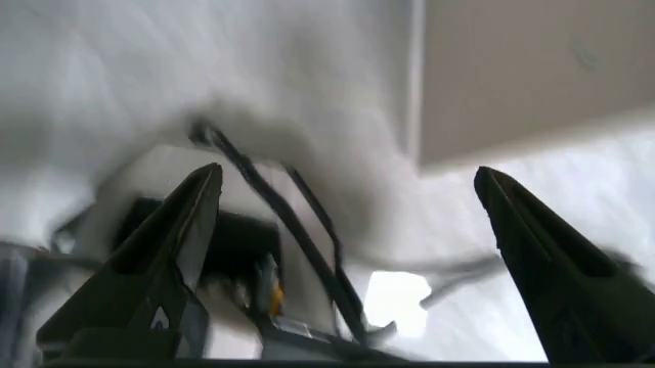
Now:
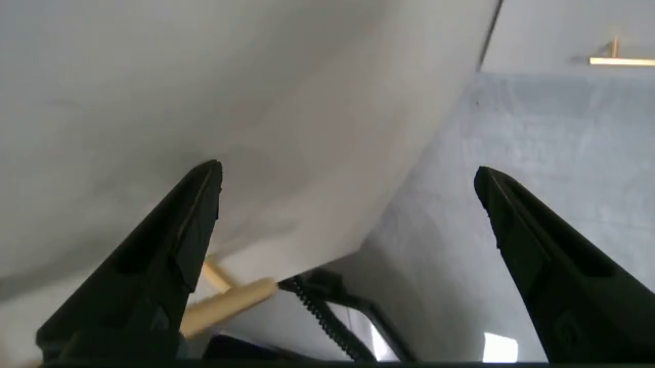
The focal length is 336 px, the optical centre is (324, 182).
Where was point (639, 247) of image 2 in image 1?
[532, 150]
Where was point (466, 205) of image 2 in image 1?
[403, 112]
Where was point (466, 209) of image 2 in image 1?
[403, 115]
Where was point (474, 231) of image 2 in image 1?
[408, 135]
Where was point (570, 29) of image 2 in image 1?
out of view
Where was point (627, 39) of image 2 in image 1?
out of view
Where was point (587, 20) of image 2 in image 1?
out of view
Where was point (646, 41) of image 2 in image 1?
out of view
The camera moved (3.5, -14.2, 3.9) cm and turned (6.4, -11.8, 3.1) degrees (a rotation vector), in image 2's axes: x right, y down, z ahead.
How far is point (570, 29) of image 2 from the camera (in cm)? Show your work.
Same point in image 1: out of view, so can't triangulate
Depth by eye ≈ 47.4 cm
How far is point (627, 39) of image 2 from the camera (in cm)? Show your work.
Same point in image 1: out of view, so can't triangulate
Depth by eye ≈ 47.1 cm
